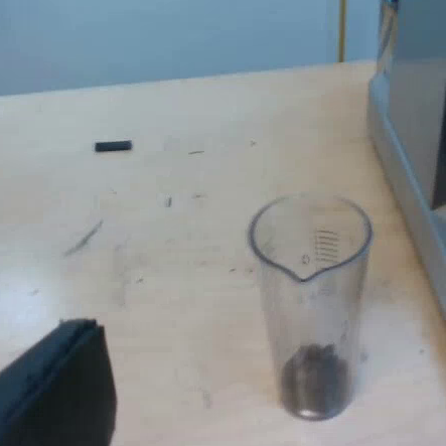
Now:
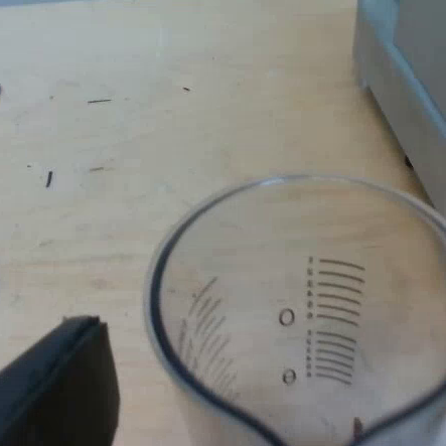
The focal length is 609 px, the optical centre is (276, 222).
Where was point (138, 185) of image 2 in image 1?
[223, 206]
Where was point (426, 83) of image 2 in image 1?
[401, 143]
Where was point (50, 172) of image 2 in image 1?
[170, 198]
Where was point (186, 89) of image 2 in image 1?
[253, 142]
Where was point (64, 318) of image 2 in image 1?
[184, 281]
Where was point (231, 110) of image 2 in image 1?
[282, 157]
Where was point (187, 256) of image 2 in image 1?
[259, 226]
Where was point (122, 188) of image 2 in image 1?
[213, 208]
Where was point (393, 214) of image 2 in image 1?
[345, 211]
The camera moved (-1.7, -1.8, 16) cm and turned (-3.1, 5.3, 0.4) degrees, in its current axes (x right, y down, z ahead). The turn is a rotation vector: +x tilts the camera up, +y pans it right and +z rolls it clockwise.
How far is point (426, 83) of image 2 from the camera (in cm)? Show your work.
In image 1: (401, 143)
Lens distortion: small
With the camera's turn undone = (401, 143) rotated by (3.1, -5.3, -0.4) degrees = (343, 110)
Parallax in x = 343 - 426 = -83 px
Pixels from centre = 343 - 276 = 67 px
Depth = (focal length * move right - pixels from centre * move ahead) / parallax = (609 * (-1.7) - 67 * 16) / (-83) = (-1035.3 - 1072) / (-83) = -2107.3 / (-83) = 25.4 cm
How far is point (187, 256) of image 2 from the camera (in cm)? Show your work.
In image 1: (259, 226)
Lens distortion: small
With the camera's turn undone = (259, 226) rotated by (3.1, -5.3, -0.4) degrees = (202, 193)
Parallax in y = 193 - 256 = -63 px
Pixels from centre = 193 - 222 = -29 px
Depth = (focal length * move down - pixels from centre * move ahead) / parallax = (609 * (-1.8) - (-29) * 16) / (-63) = (-1096.2 - (-464)) / (-63) = -632.2 / (-63) = 10.0 cm
